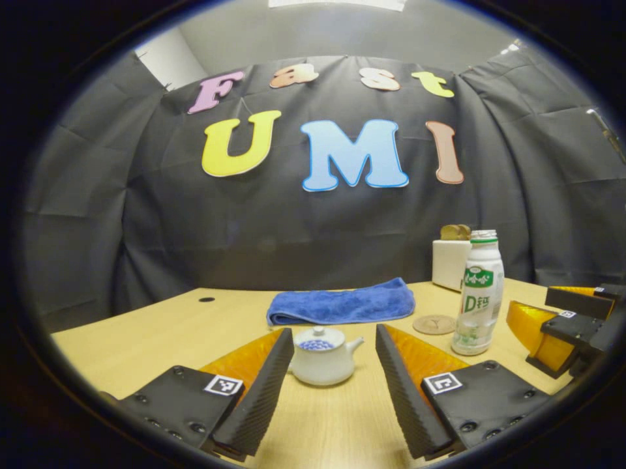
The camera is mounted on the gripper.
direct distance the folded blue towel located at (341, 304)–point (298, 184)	0.44 m
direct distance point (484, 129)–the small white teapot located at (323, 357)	0.88 m
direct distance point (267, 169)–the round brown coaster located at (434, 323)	0.68 m
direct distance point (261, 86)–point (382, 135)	0.60 m
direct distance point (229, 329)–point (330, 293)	0.27 m
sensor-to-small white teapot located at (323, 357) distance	0.18 m
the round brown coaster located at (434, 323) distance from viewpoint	0.30 m
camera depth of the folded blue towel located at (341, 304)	0.42 m
